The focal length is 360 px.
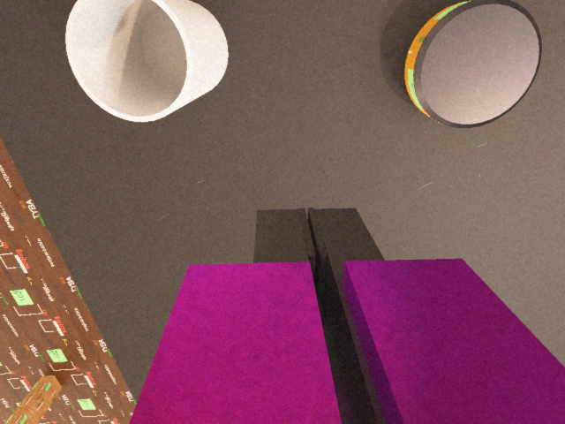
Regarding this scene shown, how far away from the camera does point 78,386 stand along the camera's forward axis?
1657 mm

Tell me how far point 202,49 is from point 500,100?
20.8 centimetres

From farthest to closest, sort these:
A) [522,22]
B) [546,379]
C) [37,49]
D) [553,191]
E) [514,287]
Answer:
[514,287]
[553,191]
[37,49]
[522,22]
[546,379]

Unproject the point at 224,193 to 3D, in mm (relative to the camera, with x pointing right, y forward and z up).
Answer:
(-55, 339, 17)

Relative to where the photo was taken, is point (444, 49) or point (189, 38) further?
point (444, 49)

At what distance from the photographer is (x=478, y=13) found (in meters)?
0.231

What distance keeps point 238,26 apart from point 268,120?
75 mm

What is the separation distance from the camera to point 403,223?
34.1cm

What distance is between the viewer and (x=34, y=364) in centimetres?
160.7

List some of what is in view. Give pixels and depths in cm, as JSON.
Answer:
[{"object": "can", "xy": [473, 62], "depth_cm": 24.4}, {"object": "mug", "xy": [145, 54], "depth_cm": 28.4}]

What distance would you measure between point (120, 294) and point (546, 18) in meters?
0.466

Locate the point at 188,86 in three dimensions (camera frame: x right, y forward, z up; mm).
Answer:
(-53, 202, 72)

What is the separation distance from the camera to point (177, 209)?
35.0 cm

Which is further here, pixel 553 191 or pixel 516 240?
pixel 516 240

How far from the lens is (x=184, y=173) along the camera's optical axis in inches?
13.08

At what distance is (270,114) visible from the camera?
30.3 cm

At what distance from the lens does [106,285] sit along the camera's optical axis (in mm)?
399

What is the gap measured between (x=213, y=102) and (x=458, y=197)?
23.5cm
